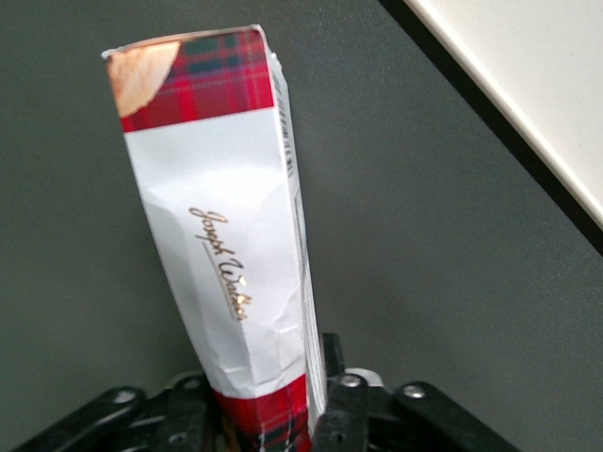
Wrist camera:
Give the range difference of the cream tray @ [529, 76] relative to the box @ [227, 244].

roughly 6.0 cm

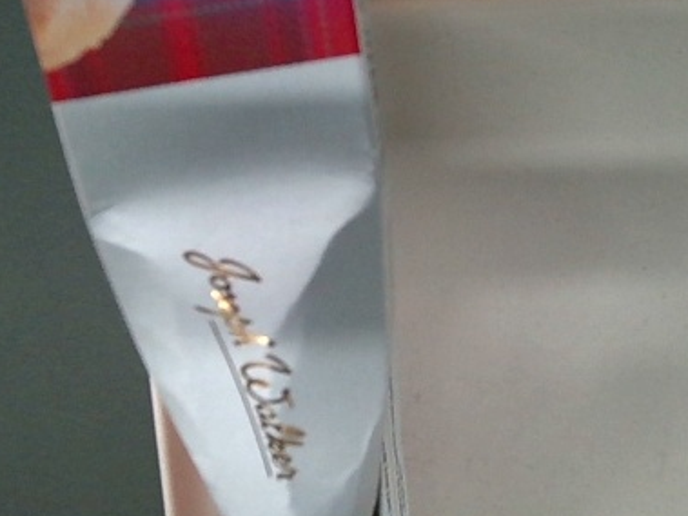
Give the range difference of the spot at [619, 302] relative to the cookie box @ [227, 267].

roughly 11.7 cm

